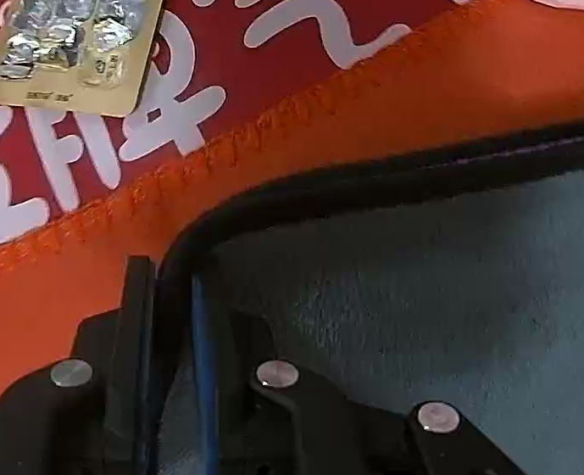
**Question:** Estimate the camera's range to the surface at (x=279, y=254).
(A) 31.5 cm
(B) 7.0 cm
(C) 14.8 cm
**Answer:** (C) 14.8 cm

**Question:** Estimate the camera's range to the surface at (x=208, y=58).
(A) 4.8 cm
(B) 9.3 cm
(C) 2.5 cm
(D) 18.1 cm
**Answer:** (D) 18.1 cm

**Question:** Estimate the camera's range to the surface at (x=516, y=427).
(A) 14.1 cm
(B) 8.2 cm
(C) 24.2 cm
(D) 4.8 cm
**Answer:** (A) 14.1 cm

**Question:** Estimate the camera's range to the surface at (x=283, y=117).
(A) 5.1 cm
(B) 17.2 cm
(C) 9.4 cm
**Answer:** (B) 17.2 cm

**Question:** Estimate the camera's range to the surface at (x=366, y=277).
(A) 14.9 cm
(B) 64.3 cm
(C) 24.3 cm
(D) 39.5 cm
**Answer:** (A) 14.9 cm

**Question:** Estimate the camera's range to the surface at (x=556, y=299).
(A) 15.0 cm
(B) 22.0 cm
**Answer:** (A) 15.0 cm

